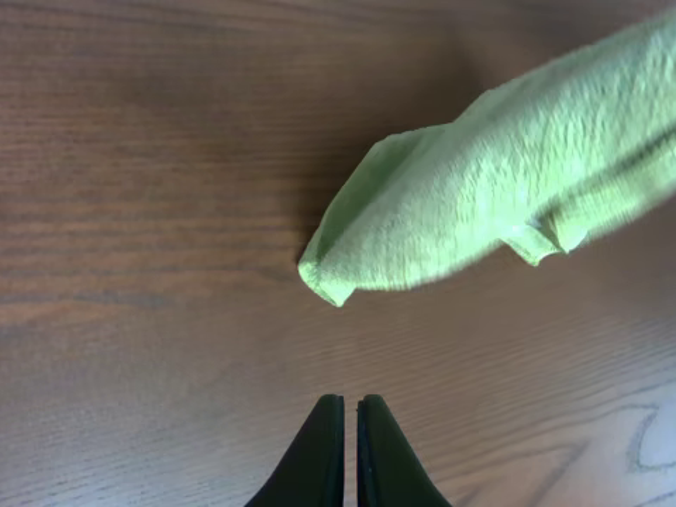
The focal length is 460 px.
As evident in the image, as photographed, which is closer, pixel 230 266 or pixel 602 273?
pixel 230 266

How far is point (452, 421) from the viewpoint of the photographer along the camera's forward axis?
339 mm

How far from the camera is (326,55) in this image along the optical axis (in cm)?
36.1

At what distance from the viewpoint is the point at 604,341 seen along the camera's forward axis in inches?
15.72

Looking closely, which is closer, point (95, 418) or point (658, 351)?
point (95, 418)

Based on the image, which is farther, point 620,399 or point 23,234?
point 620,399

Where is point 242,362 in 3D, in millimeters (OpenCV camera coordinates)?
(-62, 71, 300)

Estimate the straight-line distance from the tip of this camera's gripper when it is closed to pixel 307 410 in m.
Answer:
0.225

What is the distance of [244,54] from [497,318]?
284mm

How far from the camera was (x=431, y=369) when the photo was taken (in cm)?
34.1

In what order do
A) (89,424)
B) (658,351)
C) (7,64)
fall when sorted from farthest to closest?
(658,351) > (7,64) > (89,424)

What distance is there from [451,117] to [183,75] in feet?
0.709

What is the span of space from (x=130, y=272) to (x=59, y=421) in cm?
9.3

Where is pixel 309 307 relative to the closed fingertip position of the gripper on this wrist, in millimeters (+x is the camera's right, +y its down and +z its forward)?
(-21, 4, 225)

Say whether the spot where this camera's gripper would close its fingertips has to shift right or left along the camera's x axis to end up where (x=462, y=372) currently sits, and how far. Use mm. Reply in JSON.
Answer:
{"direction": "right", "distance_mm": 95}

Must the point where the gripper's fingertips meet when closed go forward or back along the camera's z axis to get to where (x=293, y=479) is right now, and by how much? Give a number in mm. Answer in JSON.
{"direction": "back", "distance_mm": 34}

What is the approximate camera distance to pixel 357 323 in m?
0.329

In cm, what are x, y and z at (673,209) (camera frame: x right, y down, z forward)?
(34.5, -4.6, 45.8)

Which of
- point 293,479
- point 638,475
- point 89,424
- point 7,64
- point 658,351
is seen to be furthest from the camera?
point 658,351

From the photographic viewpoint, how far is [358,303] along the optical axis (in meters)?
0.332

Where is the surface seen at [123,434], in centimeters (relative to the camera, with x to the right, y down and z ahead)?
(-12.7, 10.7, 27.1)

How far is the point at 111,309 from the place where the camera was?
28.2cm

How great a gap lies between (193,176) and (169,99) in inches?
2.25

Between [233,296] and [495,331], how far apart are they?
0.207 meters

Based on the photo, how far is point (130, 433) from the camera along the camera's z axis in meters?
0.273

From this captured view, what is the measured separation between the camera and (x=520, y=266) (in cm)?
38.4

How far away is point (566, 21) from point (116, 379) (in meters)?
0.514
